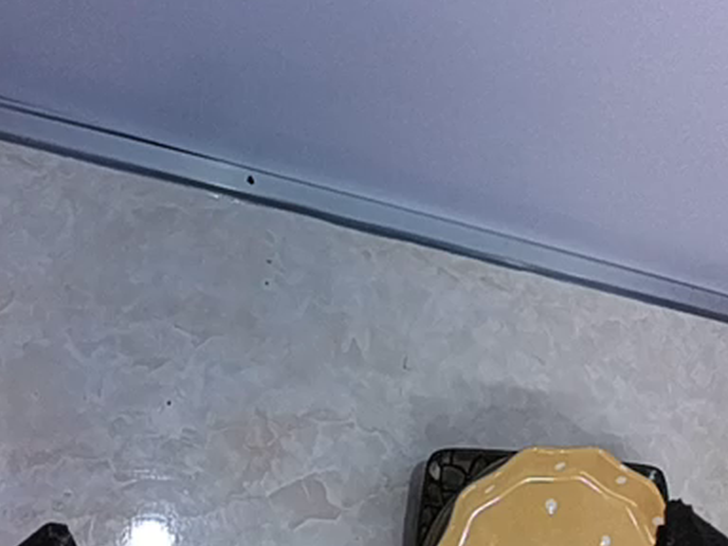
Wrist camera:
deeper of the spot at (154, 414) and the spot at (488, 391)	The spot at (488, 391).
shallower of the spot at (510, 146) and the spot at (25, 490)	The spot at (25, 490).
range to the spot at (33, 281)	0.38 m.
